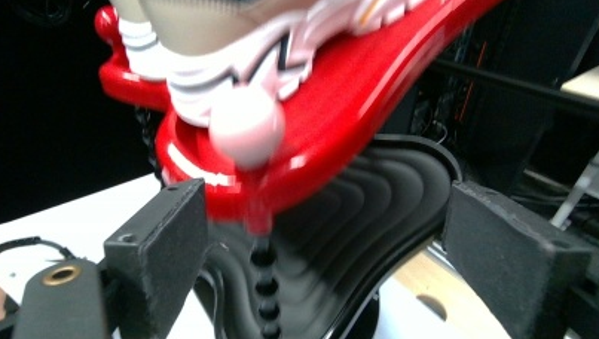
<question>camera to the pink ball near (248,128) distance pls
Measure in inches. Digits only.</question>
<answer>4.7</answer>
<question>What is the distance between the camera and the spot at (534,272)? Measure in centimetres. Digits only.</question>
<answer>6.7</answer>
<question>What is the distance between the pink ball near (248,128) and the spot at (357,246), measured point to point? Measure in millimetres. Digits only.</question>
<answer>221</answer>
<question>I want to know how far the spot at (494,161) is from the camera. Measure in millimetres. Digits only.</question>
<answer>1507</answer>
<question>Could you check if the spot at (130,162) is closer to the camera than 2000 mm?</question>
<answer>Yes.</answer>
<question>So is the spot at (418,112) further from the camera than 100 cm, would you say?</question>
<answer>Yes.</answer>
